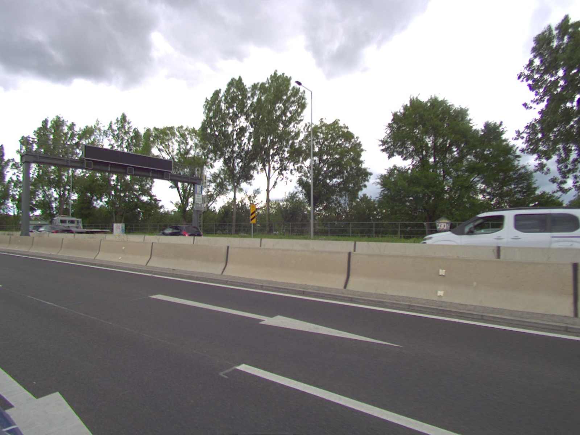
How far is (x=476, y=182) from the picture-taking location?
90.4ft

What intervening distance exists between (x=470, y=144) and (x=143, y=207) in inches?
1772

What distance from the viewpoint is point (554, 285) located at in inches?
217

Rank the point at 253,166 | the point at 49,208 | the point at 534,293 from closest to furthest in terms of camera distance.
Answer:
the point at 534,293 → the point at 253,166 → the point at 49,208

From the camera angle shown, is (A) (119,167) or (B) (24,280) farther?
(A) (119,167)

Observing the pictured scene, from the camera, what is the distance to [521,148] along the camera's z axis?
1065 inches

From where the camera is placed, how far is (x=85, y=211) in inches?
2313

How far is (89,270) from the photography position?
11.3 m

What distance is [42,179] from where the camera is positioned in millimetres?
58464

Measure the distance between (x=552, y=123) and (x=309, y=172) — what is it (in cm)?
1789

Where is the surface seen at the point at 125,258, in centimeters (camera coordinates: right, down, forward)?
(-570, 138, 1222)

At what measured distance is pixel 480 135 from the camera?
94.8 ft

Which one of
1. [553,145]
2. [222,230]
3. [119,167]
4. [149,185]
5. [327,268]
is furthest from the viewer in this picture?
[149,185]

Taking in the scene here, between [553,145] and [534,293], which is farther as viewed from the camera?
[553,145]

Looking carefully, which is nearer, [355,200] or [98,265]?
[98,265]

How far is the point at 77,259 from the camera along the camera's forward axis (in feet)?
46.4

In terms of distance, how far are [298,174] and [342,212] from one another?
19.3ft

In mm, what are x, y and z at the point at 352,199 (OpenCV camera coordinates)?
(5892, -1667, 34574)

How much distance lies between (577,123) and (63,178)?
68.2 metres

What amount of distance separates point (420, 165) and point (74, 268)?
90.6 feet

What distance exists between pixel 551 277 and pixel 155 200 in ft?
203

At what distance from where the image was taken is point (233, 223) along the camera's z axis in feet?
153

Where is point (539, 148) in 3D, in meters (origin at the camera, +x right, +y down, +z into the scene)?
(17.71, -4.79, 26.96)
